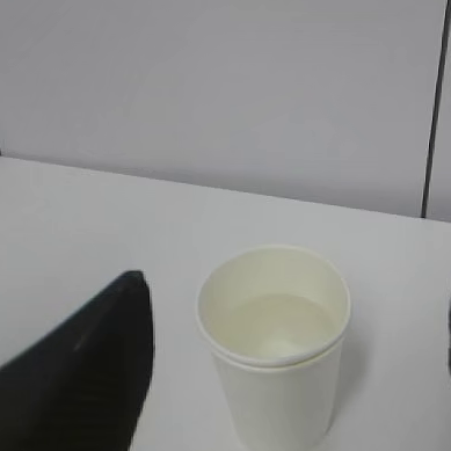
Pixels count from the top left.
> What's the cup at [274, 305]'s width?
Roughly 6 centimetres
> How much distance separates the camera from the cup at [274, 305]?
Roughly 31 centimetres
